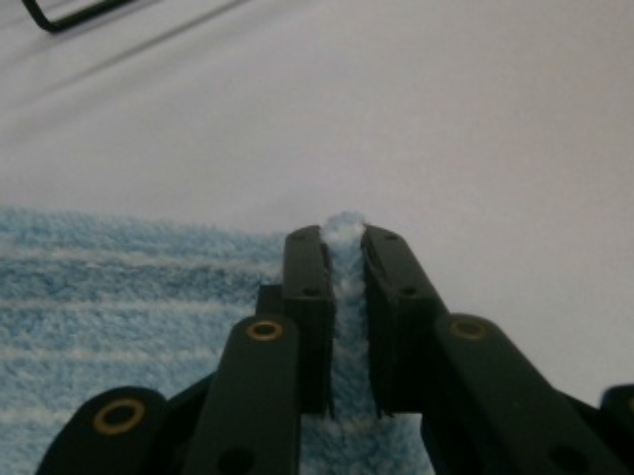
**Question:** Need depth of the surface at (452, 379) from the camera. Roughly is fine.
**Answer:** The depth is 6 centimeters.

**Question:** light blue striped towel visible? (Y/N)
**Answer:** Y

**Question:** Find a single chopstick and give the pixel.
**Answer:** No single chopstick in view, so I can't say.

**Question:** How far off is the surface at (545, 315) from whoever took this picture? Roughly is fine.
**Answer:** Its depth is about 15 centimeters.

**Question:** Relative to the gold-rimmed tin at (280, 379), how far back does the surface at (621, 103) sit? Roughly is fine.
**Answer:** I can't spot any gold-rimmed tin.

